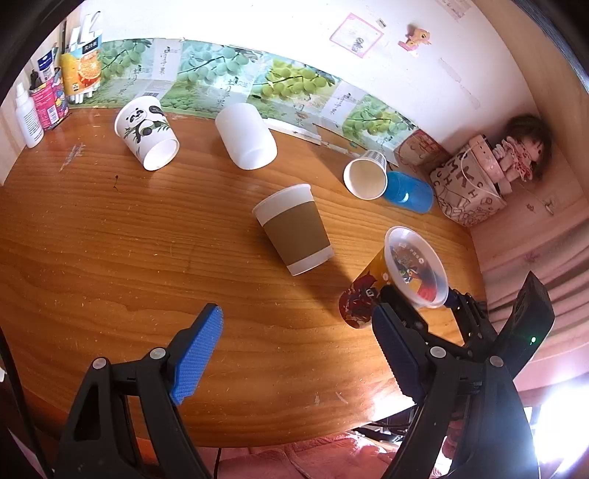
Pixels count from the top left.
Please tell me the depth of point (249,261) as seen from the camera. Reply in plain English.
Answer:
In camera coordinates, point (249,261) has a depth of 9.9 in.
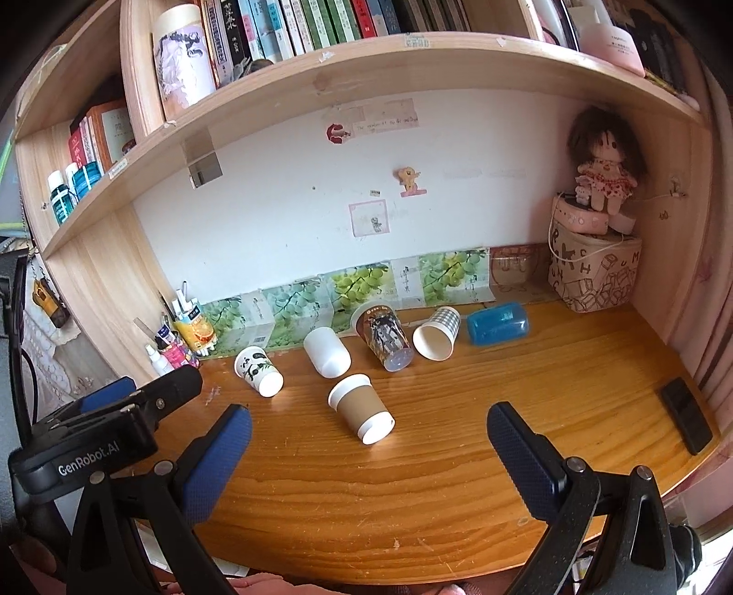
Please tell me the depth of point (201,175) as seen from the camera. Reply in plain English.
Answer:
In camera coordinates, point (201,175) has a depth of 18.1 in.
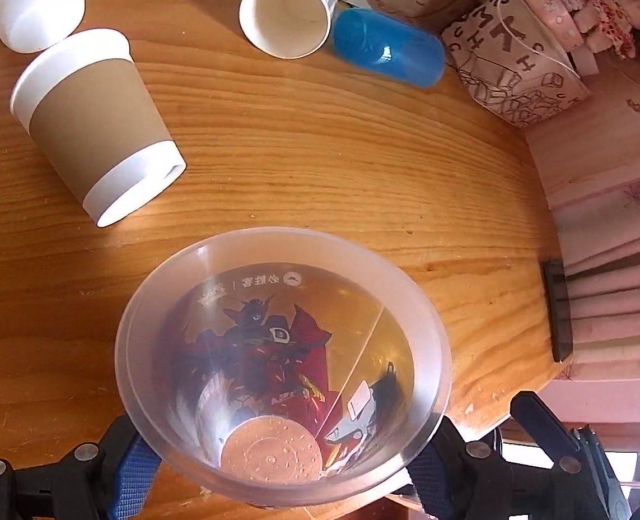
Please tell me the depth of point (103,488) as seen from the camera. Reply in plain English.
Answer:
In camera coordinates, point (103,488) has a depth of 2.1 in.
